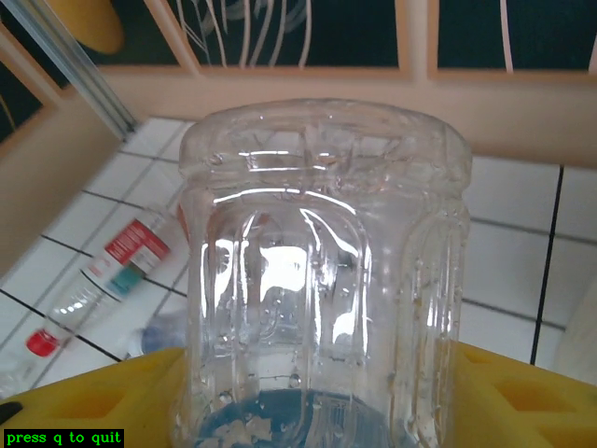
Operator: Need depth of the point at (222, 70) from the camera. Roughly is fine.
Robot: 551mm.
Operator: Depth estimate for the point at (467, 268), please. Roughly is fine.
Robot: 385mm.
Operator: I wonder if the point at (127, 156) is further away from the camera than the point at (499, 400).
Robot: Yes.
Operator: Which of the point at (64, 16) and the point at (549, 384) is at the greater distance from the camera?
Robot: The point at (64, 16).
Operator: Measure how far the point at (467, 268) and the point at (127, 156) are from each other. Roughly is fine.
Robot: 601mm.
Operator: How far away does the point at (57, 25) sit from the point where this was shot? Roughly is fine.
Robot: 614mm.
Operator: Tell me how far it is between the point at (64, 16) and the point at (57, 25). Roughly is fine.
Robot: 28mm.
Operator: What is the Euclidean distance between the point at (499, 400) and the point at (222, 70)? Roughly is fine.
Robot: 576mm.
